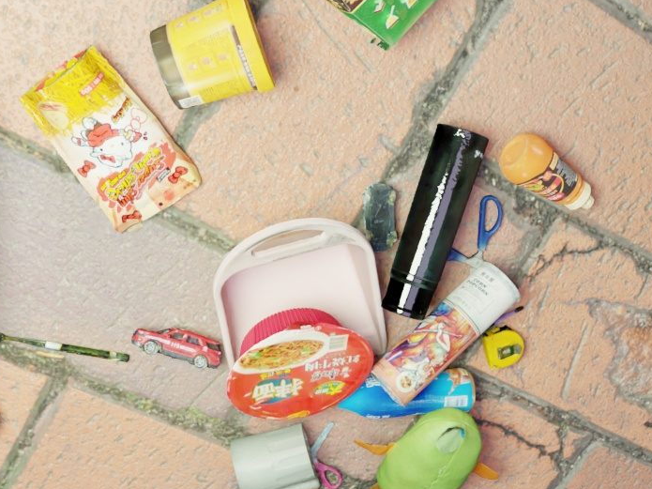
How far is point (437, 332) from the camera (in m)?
1.108
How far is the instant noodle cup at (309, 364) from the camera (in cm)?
110.5
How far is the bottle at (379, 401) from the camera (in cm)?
120.5
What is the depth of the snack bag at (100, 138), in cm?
102.2
